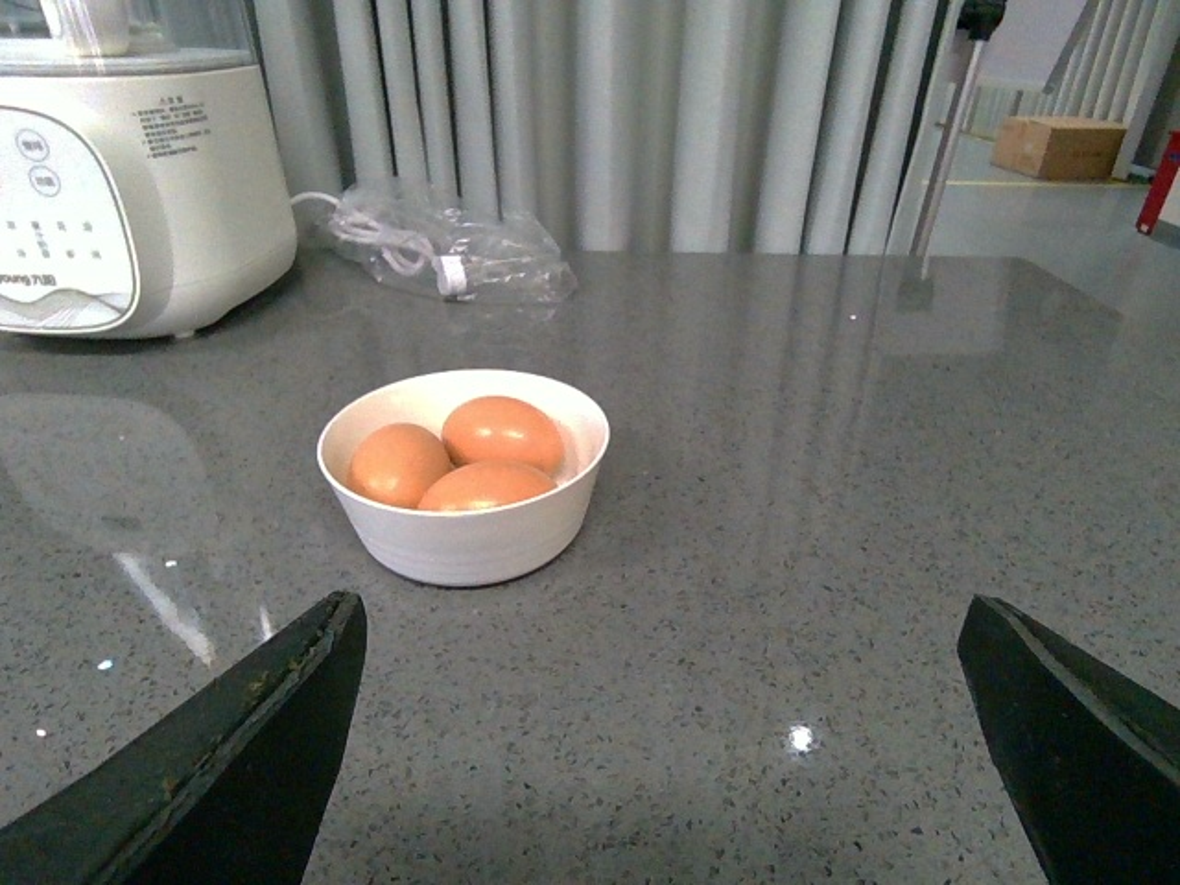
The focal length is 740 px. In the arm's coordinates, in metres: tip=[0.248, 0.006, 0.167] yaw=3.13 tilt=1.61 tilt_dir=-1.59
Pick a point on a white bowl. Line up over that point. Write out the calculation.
White bowl: at (498, 544)
Where the gripper would land: below the picture
Offset right in the picture: about -0.045 m
Offset up in the picture: about 0.146 m
Picture right, in the arm's axes = (cos(yaw), sin(yaw)) = (cos(3.13), sin(3.13)) = (-1.000, 0.012)
Picture up, in the arm's axes = (-sin(yaw), cos(yaw)) = (-0.012, -1.000)
Move = offset right * picture right + offset up * picture up = -0.045 * (-1.000, 0.012) + 0.146 * (-0.012, -1.000) = (0.043, -0.147) m
New position = tip + move = (0.248, 0.006) + (0.043, -0.147) = (0.291, -0.141) m
Length of the move = sqrt(0.043^2 + (-0.147)^2) = 0.153 m
Lined up before the move (within 0.02 m)? 0.153 >= 0.02, so no
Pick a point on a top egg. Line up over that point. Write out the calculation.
Top egg: at (489, 428)
Where the gripper would land: below the picture
Offset right in the picture: about -0.056 m
Offset up in the picture: about 0.216 m
Picture right, in the arm's axes = (cos(yaw), sin(yaw)) = (cos(3.13), sin(3.13)) = (-1.000, 0.012)
Picture up, in the arm's axes = (-sin(yaw), cos(yaw)) = (-0.012, -1.000)
Move = offset right * picture right + offset up * picture up = -0.056 * (-1.000, 0.012) + 0.216 * (-0.012, -1.000) = (0.053, -0.217) m
New position = tip + move = (0.248, 0.006) + (0.053, -0.217) = (0.301, -0.211) m
Length of the move = sqrt(0.053^2 + (-0.217)^2) = 0.223 m
Lined up before the move (within 0.02 m)? 0.223 >= 0.02, so no
